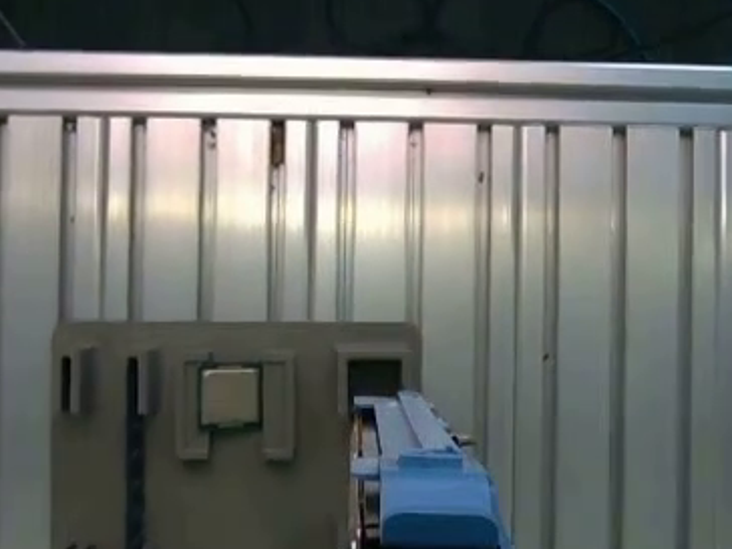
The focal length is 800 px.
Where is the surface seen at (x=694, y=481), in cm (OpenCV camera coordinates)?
(19.2, 12.1, 45.9)

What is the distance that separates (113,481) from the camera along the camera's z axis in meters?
0.44

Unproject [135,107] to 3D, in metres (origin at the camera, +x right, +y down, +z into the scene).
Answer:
(-0.133, -0.096, 0.462)

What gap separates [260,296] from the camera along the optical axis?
0.46 m

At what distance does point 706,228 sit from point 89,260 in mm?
359

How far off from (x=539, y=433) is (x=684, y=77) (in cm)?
22.5

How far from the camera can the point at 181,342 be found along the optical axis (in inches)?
17.52

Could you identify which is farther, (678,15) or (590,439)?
(678,15)

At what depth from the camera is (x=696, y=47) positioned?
4.405 ft

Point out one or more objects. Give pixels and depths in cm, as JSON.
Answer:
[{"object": "grey fixture", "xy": [242, 469], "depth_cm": 44.4}, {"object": "disk", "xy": [431, 547], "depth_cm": 11.8}]

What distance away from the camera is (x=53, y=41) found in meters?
1.31

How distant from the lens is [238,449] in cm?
44.4

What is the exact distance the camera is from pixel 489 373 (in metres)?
0.46

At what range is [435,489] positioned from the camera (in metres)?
0.12

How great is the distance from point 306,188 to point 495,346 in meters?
0.14

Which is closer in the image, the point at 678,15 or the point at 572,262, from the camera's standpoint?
the point at 572,262

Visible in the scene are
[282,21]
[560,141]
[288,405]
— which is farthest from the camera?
[282,21]

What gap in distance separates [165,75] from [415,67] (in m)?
0.14
